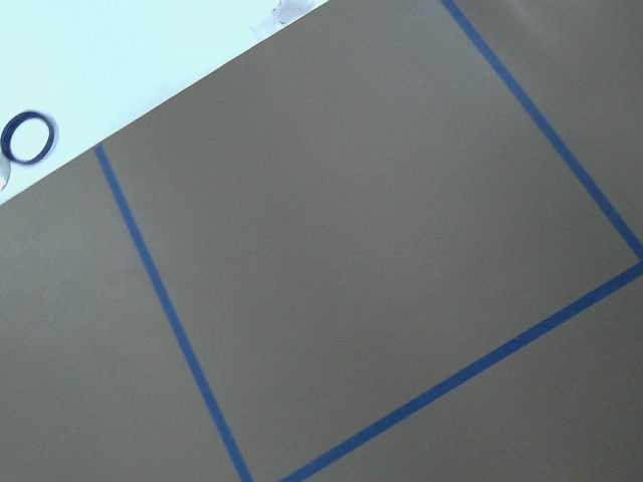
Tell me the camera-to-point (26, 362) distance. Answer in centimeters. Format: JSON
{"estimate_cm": 47.4}
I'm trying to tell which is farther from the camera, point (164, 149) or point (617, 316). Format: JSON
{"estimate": "point (164, 149)"}
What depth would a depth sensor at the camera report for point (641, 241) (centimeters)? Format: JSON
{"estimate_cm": 41.8}
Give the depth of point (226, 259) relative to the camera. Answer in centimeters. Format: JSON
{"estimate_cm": 46.7}
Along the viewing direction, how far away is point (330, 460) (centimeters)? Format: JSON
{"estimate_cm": 41.6}
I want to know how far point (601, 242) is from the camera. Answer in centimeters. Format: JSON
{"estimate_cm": 42.2}
